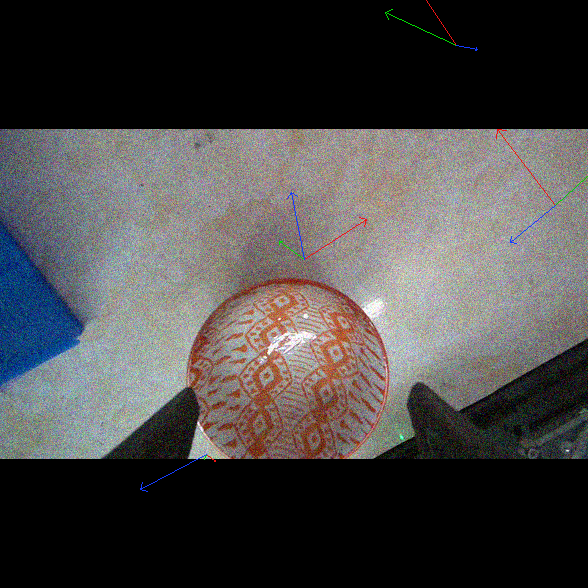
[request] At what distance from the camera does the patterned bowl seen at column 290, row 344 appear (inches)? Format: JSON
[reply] {"answer_in": 6.9}
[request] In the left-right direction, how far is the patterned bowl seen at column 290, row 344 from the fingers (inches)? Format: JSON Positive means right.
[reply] {"right_in": -0.4}
